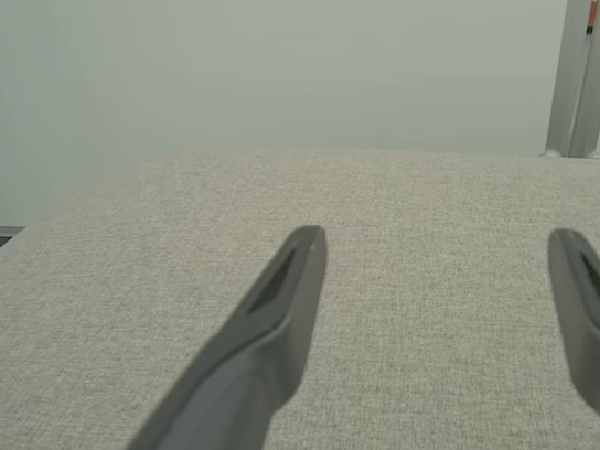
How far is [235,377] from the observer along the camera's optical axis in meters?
0.075

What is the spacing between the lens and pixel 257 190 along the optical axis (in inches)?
16.50

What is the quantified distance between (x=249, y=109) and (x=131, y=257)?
48.4 cm

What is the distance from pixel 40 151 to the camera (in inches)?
36.15

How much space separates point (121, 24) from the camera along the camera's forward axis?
78.2 centimetres

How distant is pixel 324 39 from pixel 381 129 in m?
0.148

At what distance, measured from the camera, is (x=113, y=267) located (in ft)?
1.169

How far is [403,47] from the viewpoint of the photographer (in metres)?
0.712

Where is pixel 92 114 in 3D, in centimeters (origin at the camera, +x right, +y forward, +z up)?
(-29.8, 86.6, 16.4)

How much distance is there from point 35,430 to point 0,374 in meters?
0.049

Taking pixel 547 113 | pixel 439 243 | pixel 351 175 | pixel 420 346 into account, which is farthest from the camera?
pixel 547 113

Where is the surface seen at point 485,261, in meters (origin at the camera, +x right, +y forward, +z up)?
(0.109, 0.305, -0.022)

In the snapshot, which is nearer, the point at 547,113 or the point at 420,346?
the point at 420,346

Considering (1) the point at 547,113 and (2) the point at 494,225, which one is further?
(1) the point at 547,113

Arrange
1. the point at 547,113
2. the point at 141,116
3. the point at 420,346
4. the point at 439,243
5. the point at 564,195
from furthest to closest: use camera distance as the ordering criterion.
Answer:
the point at 141,116
the point at 547,113
the point at 564,195
the point at 439,243
the point at 420,346

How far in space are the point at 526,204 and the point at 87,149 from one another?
2.382 ft

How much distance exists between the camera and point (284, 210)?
15.26 inches

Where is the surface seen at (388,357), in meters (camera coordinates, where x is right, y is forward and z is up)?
(0.042, 0.257, -0.064)

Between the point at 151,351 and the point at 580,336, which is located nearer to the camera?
the point at 580,336

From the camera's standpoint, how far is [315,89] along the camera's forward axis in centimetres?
77.2

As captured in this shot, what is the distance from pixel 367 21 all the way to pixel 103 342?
556 mm

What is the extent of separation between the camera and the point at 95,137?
0.885 m

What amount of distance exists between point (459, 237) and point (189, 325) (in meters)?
0.165
